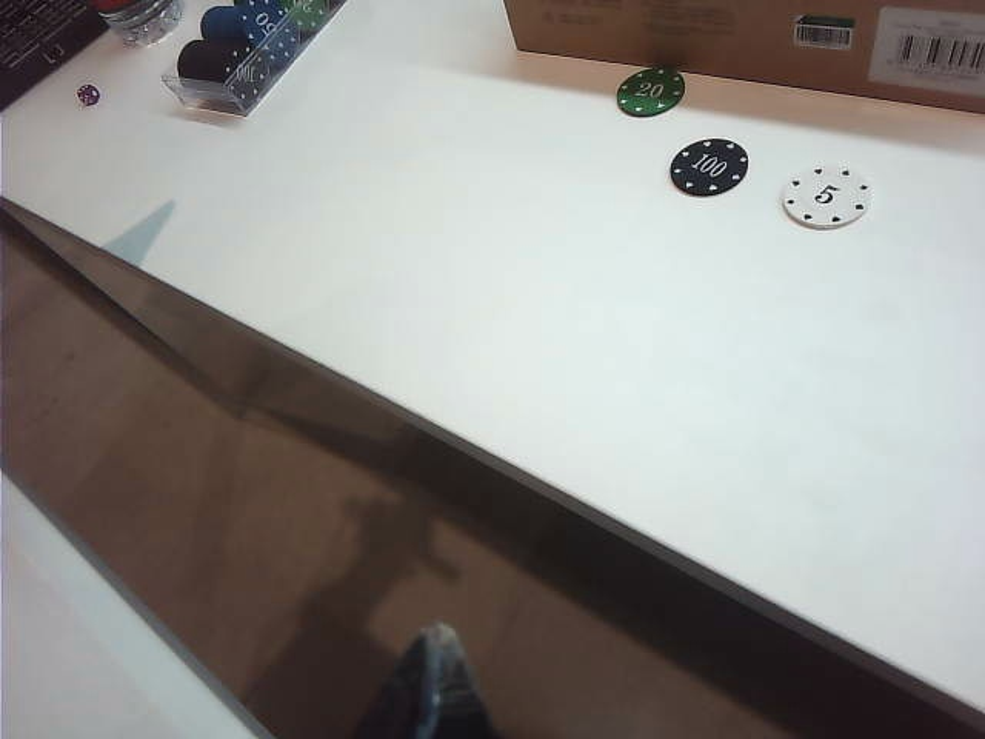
Which way should you move, and how far in each direction, so you point directly at the box at (x=894, y=50), in centimetres?
Right: 19.0 centimetres; up: 3.6 centimetres.
Robot, how far are your fingertips from the green chip at (x=648, y=93), in centimetres?
37.8 centimetres.
In this picture, how far from the camera is the box at (x=894, y=50), in centimetres?
33.4 centimetres.
